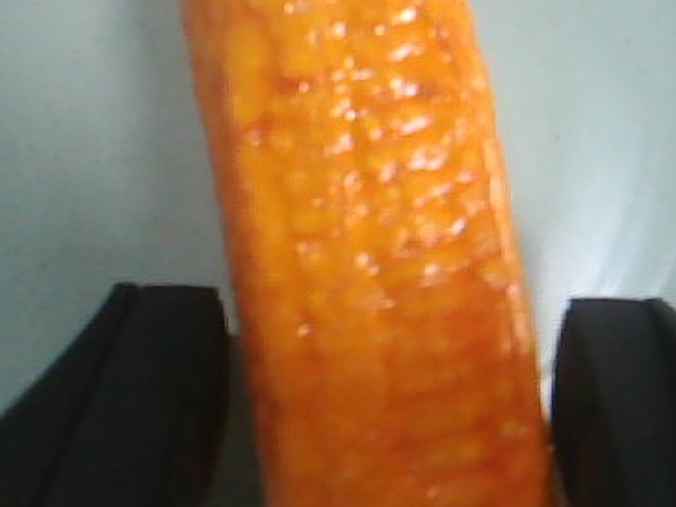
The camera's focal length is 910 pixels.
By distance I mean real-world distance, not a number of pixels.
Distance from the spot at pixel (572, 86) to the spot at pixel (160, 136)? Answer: 3 inches
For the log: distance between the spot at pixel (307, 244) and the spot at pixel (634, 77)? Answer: 3 inches
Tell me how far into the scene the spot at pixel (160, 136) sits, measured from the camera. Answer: 6 inches
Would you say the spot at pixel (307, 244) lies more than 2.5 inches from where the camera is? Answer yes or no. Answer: Yes
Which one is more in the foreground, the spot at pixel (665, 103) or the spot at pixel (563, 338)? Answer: The spot at pixel (563, 338)
